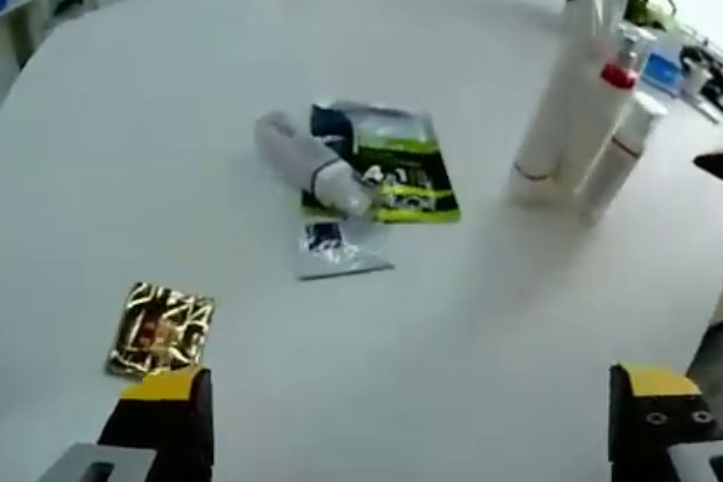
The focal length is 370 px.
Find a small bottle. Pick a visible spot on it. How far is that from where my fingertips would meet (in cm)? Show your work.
Where the fingertips would meet: at (394, 357), depth ≈ 12.4 cm
Small bottle: at (313, 167), depth ≈ 25.0 cm
Ahead = object depth − fingertip depth = 25.0 − 12.4 = 12.6 cm
Right of the fingertips ≈ -5.8 cm
Down from the fingertips ≈ -8.3 cm
Straight-line distance = √(ahead² + right² + down²) = √(12.6² + (-5.8)² + (-8.3)²) = 16.2 cm
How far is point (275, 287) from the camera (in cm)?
21.4
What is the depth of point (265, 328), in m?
0.194
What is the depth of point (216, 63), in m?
0.393
